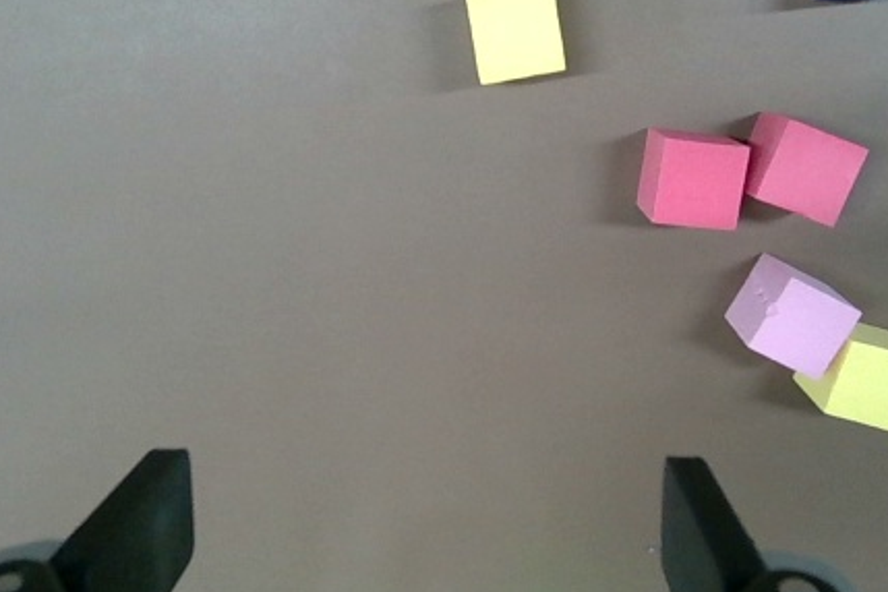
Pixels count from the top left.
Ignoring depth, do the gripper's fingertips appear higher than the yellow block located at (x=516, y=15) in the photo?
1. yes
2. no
2
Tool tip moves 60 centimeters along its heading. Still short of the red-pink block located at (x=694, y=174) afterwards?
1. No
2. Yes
1
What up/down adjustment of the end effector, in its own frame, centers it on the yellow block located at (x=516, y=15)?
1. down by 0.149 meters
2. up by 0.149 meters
2
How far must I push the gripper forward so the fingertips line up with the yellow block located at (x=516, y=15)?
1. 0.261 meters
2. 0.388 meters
2
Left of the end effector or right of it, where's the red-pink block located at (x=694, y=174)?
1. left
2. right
2
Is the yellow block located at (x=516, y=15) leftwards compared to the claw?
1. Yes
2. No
2
